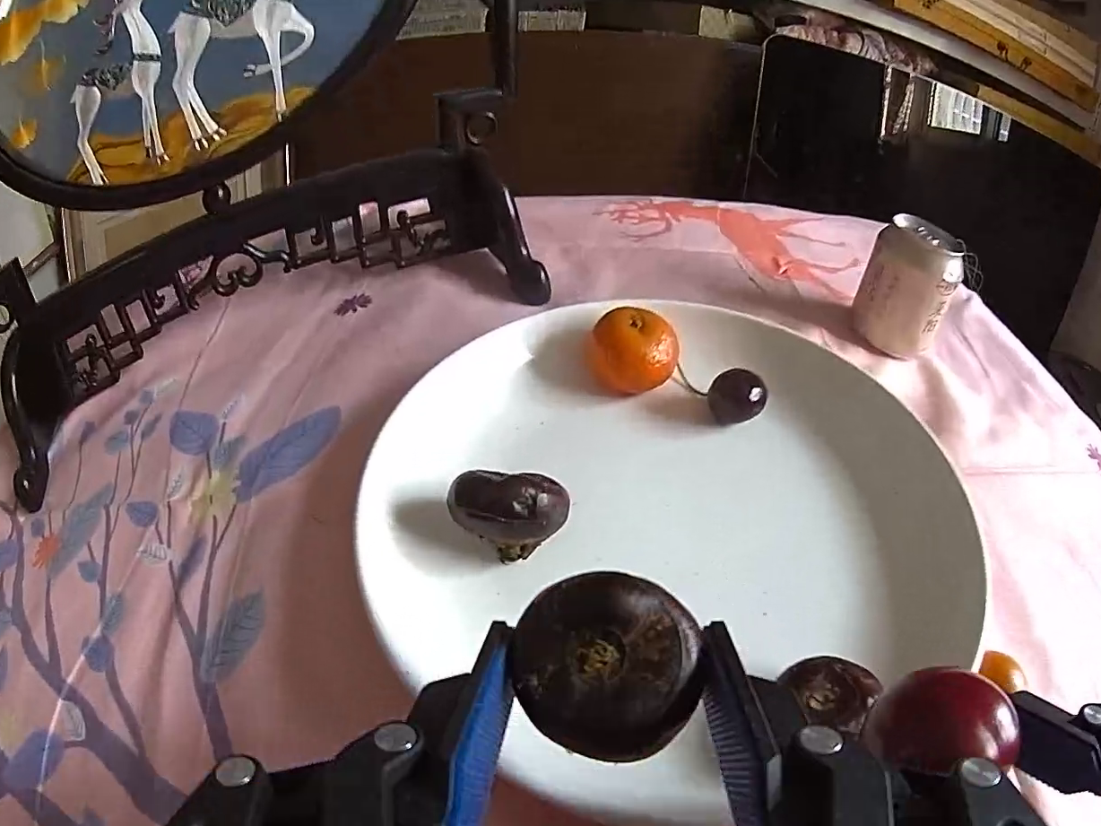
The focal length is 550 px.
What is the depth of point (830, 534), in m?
0.232
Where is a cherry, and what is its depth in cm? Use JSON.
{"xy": [738, 396], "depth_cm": 25.5}
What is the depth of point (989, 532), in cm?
24.3
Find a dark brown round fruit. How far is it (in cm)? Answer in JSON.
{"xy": [605, 664], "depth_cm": 10.9}
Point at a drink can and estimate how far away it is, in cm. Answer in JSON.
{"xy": [911, 297], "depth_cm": 30.5}
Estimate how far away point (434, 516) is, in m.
0.212
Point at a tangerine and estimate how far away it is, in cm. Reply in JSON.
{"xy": [634, 351], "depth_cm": 25.6}
